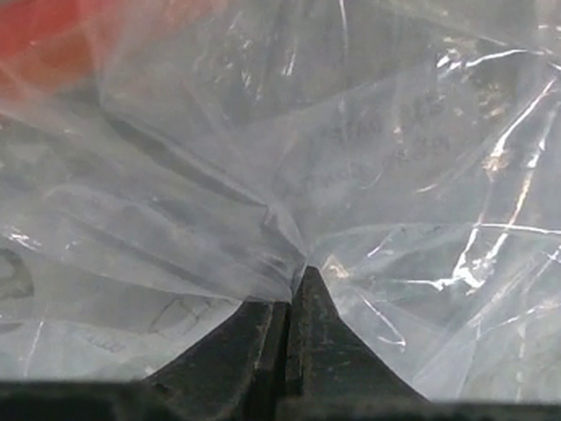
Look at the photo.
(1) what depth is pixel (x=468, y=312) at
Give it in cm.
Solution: 20.1 centimeters
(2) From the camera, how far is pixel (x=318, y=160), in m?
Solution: 0.145 meters
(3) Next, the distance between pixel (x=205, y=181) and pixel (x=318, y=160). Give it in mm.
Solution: 27 millimeters
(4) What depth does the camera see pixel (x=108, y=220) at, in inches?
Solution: 5.3 inches
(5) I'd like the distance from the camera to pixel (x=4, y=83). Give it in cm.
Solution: 11.1 centimeters
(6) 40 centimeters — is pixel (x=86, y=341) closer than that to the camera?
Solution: yes
